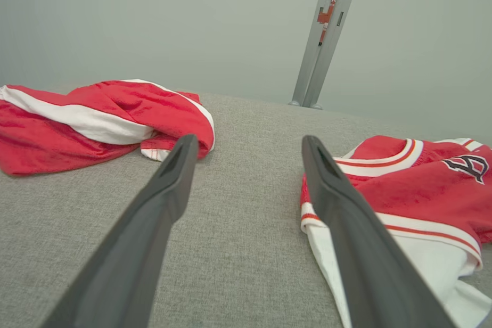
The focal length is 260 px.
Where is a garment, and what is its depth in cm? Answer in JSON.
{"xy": [53, 133], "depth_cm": 24.6}
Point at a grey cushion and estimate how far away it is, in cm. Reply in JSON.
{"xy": [1, 234], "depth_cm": 18.7}
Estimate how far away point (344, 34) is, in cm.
66.7
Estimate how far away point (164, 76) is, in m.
0.74
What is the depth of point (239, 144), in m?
0.31
